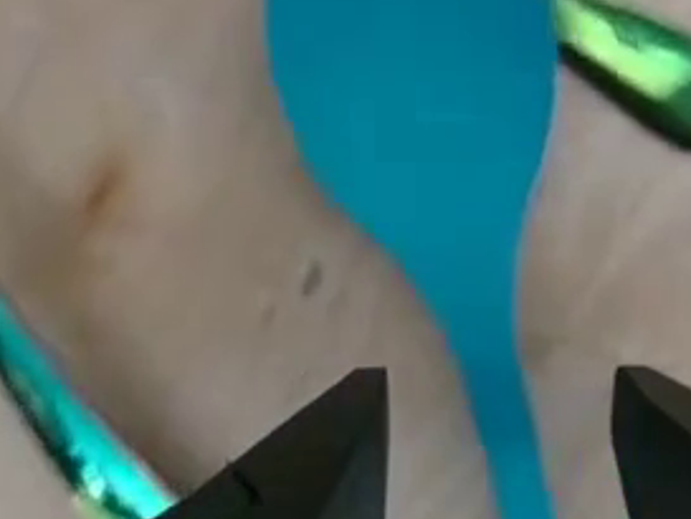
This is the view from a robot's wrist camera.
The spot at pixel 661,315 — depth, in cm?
12.0 centimeters

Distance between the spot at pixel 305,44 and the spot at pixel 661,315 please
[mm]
66 millimeters

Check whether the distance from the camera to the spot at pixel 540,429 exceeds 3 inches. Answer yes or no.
yes

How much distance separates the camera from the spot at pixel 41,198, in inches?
4.6 inches

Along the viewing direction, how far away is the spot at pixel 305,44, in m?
0.102 meters

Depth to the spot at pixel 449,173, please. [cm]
10.5 centimeters

